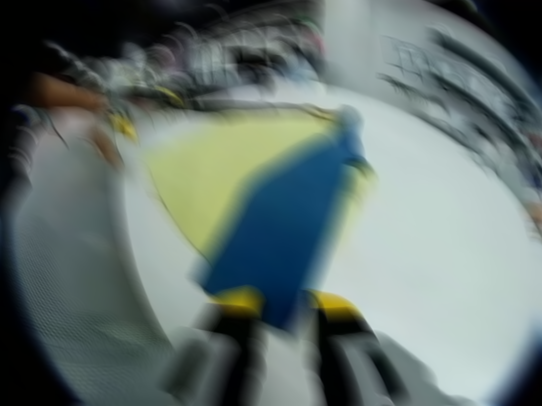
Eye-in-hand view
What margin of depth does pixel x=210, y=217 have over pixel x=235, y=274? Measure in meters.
0.043
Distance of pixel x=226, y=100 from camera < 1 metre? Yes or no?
yes
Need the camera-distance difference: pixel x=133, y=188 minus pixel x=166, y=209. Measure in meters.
0.032
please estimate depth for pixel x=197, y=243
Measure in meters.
0.155
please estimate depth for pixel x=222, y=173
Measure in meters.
0.225
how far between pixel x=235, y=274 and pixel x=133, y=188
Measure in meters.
0.236
